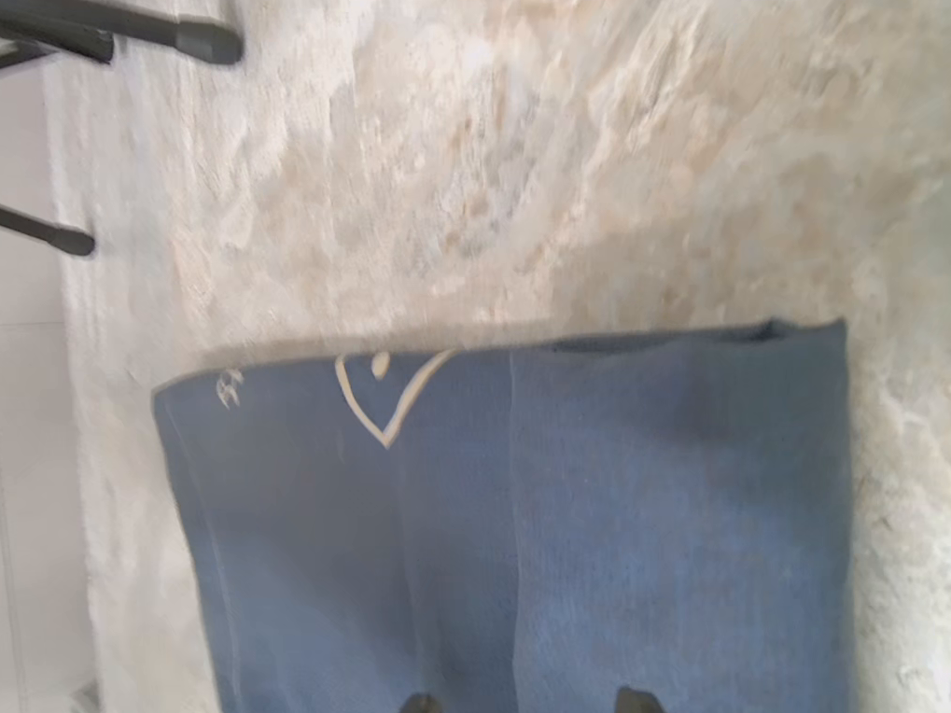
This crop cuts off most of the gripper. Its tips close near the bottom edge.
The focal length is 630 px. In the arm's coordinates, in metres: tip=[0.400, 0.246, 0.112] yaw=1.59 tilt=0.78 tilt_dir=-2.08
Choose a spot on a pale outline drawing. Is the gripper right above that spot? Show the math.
Pale outline drawing: pixel (382, 400)
Going straight down, the gripper lands at: (770, 528)
Gap right in the picture ~ -0.152 m
Gap up in the picture ~ 0.017 m
Picture right, in the arm's axes = (cos(yaw), sin(yaw)) = (cos(1.59), sin(1.59)) = (-0.019, 1.000)
Picture up, in the arm's axes = (-sin(yaw), cos(yaw)) = (-1.000, -0.019)
Move = gap right * picture right + gap up * picture up = -0.152 * (-0.019, 1.000) + 0.017 * (-1.000, -0.019) = (-0.014, -0.152) m
Goal = tip + move = (0.400, 0.246) + (-0.014, -0.152) = (0.386, 0.094) m
Distance to move = sqrt((-0.014)**2 + (-0.152)**2) = 0.153 m
Lined up (within 0.02 m)? 0.153 >= 0.02, so no
